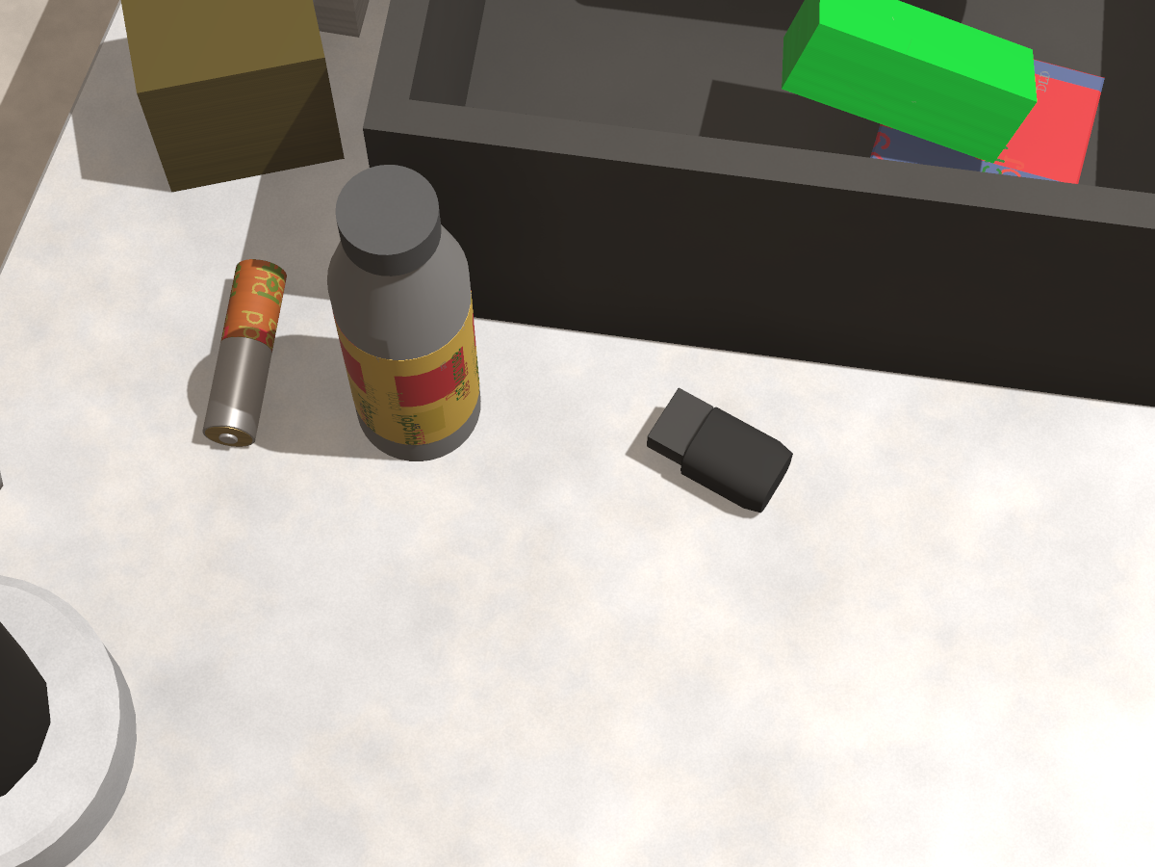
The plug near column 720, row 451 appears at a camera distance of 683 mm.
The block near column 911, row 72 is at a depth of 681 mm.
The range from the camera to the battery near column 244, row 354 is 699 mm.
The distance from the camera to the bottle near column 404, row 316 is 608 mm.
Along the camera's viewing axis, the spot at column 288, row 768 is 660 mm out.
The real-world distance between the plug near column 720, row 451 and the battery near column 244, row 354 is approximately 168 mm.
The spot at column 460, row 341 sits 639 mm from the camera.
